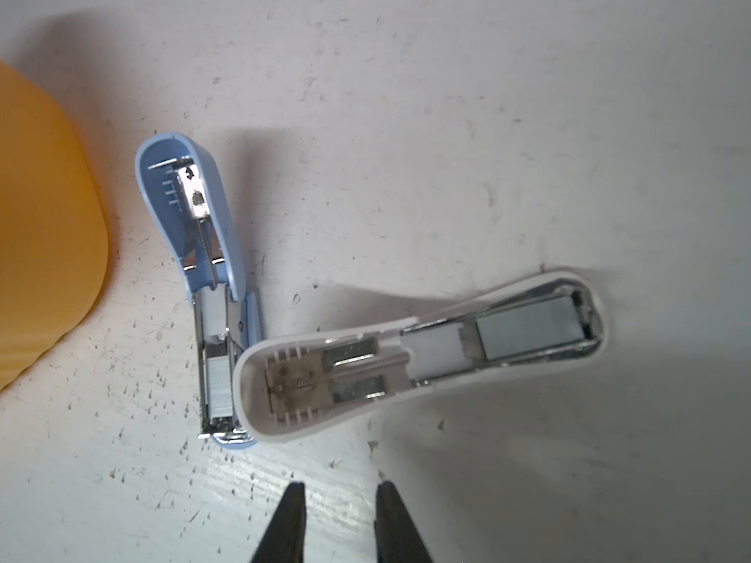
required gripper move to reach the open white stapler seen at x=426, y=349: 0.03m to the right / 0.02m up / 0.03m forward
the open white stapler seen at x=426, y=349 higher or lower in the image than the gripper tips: higher
